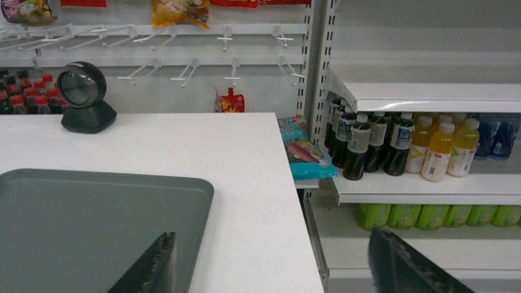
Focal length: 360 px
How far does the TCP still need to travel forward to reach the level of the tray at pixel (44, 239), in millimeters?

About 267 millimeters, forward only.

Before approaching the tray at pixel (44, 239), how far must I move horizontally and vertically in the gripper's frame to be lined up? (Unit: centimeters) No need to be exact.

The gripper should go 26 centimeters to the left and 25 centimeters down.

